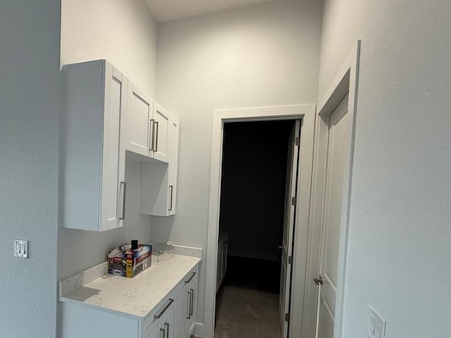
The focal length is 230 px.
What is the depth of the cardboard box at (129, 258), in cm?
184.3
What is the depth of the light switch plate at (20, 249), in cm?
149.9
